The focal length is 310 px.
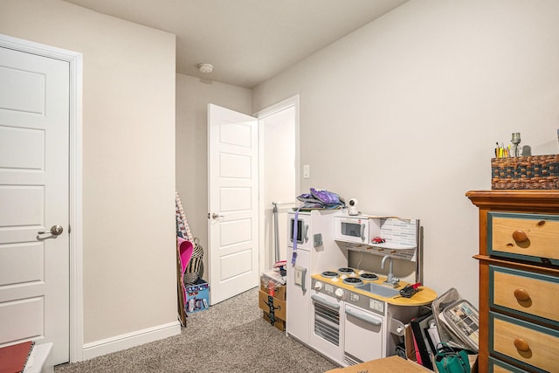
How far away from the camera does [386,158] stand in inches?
95.0

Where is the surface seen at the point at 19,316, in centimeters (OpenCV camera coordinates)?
(-180, 90, 212)

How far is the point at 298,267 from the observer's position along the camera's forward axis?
2525mm

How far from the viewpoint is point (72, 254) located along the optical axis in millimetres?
2277

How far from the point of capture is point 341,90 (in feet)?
9.17

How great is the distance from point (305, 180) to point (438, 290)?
63.4 inches

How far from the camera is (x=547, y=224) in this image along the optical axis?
119 cm

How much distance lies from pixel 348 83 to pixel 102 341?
9.58ft

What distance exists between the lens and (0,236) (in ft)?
6.81

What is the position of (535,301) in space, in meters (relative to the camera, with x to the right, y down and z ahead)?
(1.01, 0.45, 1.21)

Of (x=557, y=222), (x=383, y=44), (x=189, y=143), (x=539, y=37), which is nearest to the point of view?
(x=557, y=222)

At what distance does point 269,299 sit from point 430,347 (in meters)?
1.45

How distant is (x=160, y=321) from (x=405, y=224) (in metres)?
2.16

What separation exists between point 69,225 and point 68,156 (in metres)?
0.51

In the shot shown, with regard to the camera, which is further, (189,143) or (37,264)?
(189,143)

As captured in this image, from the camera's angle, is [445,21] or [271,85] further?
[271,85]

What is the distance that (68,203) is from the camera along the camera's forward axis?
2.28 meters

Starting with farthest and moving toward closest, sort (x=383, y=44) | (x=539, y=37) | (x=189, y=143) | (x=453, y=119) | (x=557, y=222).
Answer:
(x=189, y=143)
(x=383, y=44)
(x=453, y=119)
(x=539, y=37)
(x=557, y=222)

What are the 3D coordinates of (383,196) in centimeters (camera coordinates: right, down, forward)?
(82, 8, 244)

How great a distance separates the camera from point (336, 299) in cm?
218

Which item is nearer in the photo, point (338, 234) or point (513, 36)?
point (513, 36)

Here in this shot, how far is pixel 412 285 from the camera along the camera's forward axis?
207cm

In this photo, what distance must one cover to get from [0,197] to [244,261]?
2403 mm
